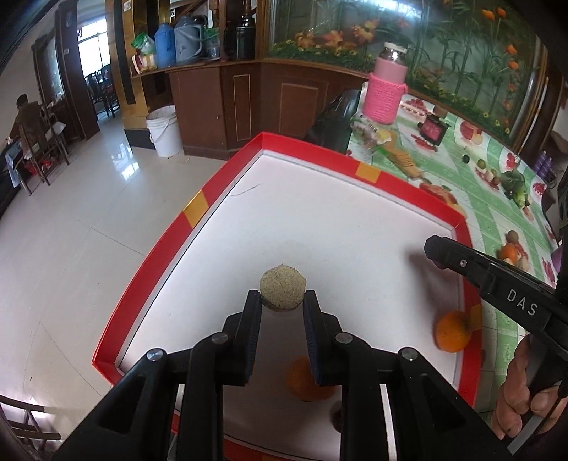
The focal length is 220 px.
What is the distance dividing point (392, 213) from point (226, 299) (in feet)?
0.600

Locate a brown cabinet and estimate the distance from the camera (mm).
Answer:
(227, 106), 1162 mm

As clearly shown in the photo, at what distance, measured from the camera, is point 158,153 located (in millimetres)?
1555

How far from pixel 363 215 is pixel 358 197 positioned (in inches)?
1.00

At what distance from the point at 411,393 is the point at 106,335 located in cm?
15.1

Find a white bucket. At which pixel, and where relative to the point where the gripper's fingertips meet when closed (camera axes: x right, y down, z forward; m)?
[164, 131], offset (-0.895, -0.860, 1.216)

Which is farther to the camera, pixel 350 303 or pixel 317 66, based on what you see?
pixel 317 66

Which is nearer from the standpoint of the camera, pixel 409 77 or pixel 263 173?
pixel 263 173

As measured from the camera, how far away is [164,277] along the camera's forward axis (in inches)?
5.49

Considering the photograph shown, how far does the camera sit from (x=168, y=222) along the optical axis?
3.742 ft

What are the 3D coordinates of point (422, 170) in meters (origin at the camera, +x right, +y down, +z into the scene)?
(0.231, -0.114, 0.292)

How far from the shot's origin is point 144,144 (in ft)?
5.182

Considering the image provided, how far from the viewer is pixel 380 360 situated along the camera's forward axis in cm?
6.6

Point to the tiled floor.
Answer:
(71, 234)

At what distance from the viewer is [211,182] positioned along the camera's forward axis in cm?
16.8

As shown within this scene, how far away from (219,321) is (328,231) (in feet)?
0.376

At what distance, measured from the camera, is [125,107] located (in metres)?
1.319

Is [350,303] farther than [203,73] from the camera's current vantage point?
No

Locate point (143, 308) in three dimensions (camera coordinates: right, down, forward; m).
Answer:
(-0.095, 0.047, 0.123)

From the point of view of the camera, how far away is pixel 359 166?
0.212m
